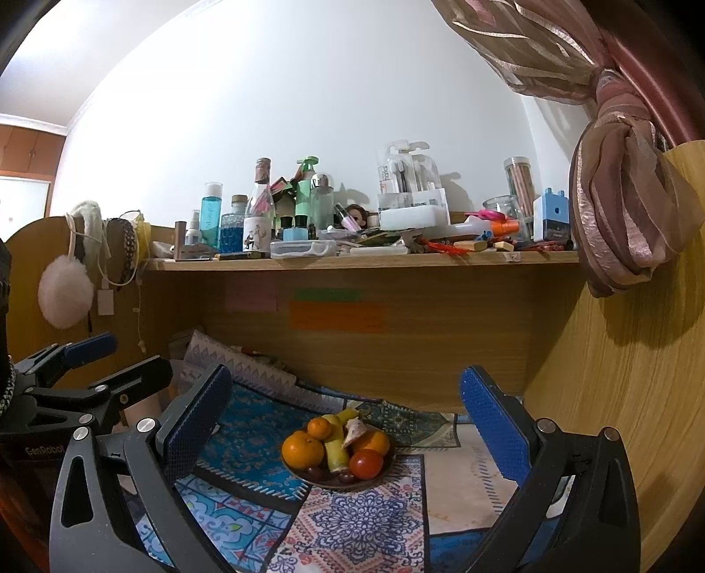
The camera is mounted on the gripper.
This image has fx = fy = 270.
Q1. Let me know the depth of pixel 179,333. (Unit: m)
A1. Somewhere near 0.564 meters.

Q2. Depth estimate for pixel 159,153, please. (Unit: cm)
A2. 69.1 centimeters or so.

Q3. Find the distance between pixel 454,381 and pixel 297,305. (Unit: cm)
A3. 36.9 centimeters

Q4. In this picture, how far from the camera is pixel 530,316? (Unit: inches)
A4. Its depth is about 17.9 inches.

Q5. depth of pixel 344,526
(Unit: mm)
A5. It's roughly 250 millimeters from the lens.

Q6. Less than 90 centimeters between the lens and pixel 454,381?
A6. Yes

